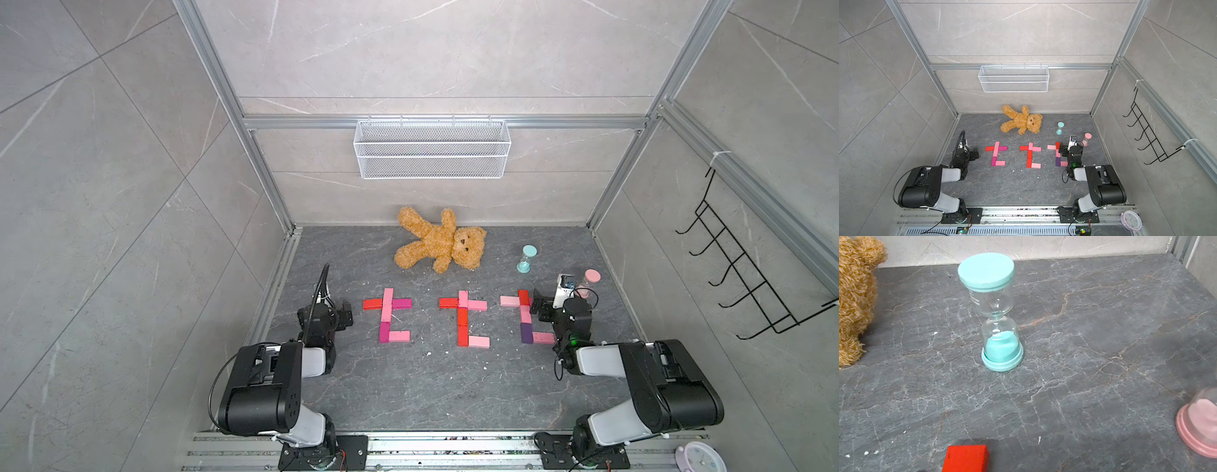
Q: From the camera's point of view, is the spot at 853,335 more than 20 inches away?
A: No.
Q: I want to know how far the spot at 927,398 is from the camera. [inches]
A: 9.3 inches.
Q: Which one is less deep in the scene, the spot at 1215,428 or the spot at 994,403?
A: The spot at 1215,428.
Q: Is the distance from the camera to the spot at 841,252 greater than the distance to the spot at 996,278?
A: Yes.
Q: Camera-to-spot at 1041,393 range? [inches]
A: 9.0 inches.
